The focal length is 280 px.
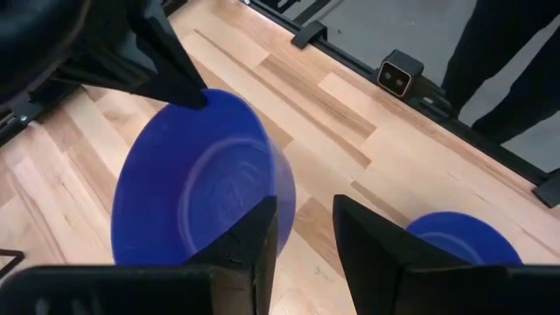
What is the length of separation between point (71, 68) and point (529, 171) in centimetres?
44.8

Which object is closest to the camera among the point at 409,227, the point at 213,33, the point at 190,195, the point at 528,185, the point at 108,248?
the point at 190,195

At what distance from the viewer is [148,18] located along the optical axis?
0.142 m

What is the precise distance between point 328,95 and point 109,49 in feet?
1.123

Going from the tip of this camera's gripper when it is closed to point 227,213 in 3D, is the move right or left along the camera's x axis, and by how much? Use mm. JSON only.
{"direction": "left", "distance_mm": 47}

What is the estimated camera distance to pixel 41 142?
48.6cm

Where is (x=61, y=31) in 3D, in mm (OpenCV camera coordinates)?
(-85, -50, 108)

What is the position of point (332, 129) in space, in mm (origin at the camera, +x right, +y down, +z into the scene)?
(72, -44, 406)

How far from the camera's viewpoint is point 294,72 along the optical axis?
18.05 inches

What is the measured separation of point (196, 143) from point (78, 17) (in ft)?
0.307

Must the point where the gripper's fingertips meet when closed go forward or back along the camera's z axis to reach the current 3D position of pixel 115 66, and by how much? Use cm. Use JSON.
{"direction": "forward", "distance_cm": 2.2}

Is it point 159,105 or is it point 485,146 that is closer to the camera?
point 485,146

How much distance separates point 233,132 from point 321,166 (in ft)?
0.726

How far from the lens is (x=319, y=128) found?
0.411 metres

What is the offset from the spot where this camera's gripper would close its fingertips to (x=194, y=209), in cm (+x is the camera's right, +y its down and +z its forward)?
(-7.1, 1.5, 8.7)

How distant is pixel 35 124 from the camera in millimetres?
504

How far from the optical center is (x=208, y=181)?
0.646ft

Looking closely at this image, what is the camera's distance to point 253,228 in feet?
0.249

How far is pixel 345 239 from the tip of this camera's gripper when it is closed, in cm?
2.2

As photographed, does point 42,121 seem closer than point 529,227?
No

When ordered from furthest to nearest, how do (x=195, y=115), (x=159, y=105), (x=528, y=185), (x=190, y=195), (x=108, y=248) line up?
(x=159, y=105), (x=108, y=248), (x=528, y=185), (x=190, y=195), (x=195, y=115)

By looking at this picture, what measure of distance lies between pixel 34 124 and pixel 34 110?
3.4cm

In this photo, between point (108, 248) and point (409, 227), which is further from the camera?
point (108, 248)

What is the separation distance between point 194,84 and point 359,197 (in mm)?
263

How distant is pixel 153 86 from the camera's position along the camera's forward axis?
14.9cm

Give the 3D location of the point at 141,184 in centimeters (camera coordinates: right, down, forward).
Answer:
(-9.0, 1.5, 18.0)

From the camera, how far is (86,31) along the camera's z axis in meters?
0.117
